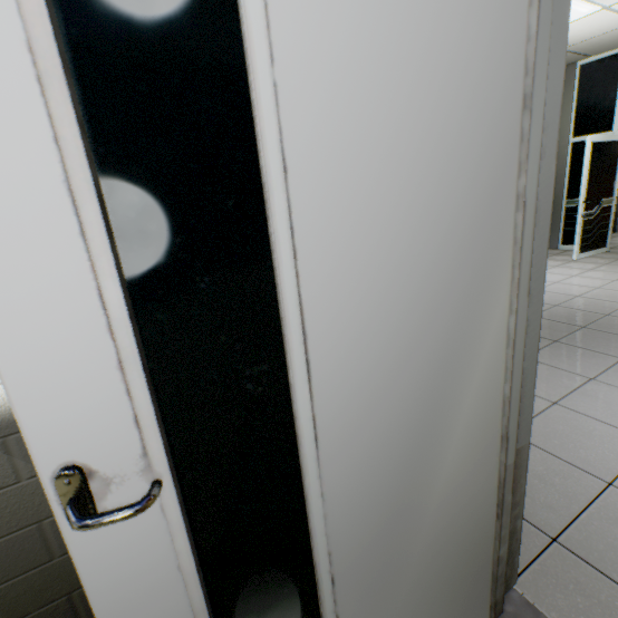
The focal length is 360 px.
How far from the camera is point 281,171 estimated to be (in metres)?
0.59

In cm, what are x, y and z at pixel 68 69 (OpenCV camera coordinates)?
(-33, -33, 51)

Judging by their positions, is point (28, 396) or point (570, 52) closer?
point (28, 396)

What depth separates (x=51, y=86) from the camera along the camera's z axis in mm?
489

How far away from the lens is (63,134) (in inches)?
19.9

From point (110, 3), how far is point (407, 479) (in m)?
1.05

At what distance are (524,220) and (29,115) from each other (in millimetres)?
945

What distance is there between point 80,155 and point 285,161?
0.98 ft

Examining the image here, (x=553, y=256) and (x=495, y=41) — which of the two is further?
(x=553, y=256)

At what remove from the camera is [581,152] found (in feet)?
21.1

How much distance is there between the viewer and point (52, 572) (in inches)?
49.9

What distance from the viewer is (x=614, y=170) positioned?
6.01 meters

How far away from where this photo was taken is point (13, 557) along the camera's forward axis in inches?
47.1

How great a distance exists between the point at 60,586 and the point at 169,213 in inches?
58.5

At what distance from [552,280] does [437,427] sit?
210 inches

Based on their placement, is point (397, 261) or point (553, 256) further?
point (553, 256)

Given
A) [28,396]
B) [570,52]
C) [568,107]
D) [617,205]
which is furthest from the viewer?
[617,205]

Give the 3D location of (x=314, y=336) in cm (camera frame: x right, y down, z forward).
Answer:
(1, 5, 70)

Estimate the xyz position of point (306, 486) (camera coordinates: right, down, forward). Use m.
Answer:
(0.00, 0.38, 0.77)

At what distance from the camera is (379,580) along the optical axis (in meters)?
0.92

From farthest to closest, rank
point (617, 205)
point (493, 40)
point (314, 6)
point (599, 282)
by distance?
point (617, 205) > point (599, 282) > point (493, 40) > point (314, 6)

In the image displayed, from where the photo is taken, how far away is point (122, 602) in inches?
29.1

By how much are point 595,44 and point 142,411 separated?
7.90 metres
